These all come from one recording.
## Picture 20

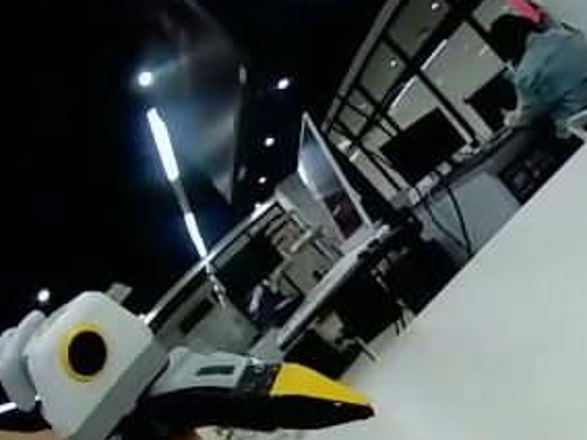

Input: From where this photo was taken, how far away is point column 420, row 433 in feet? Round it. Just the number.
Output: 1
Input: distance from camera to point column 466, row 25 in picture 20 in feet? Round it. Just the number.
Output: 11
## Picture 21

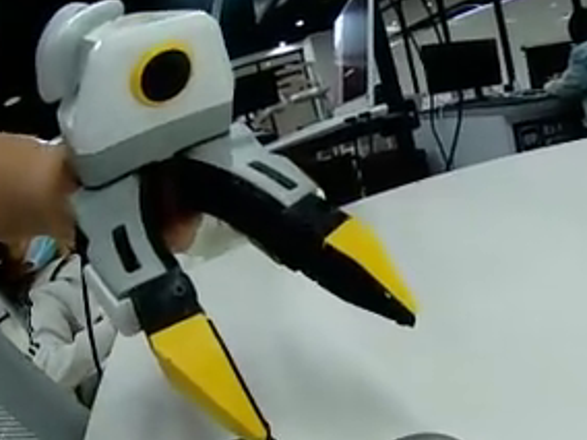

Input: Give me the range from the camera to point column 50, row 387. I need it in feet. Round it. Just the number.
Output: 1
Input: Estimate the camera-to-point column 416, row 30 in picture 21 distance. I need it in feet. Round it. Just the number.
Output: 15
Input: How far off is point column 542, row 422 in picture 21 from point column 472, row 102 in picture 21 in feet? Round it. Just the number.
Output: 8
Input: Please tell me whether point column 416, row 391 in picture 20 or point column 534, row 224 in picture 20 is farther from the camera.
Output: point column 534, row 224 in picture 20
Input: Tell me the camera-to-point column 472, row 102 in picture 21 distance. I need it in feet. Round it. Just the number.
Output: 8
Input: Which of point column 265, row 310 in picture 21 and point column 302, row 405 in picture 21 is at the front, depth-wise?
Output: point column 302, row 405 in picture 21
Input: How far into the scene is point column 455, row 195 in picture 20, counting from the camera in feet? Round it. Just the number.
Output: 7
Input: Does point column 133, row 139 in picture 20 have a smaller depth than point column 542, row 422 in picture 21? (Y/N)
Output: N
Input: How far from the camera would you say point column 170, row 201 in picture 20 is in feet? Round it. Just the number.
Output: 15
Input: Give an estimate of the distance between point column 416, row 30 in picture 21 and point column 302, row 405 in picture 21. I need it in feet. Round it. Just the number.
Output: 17
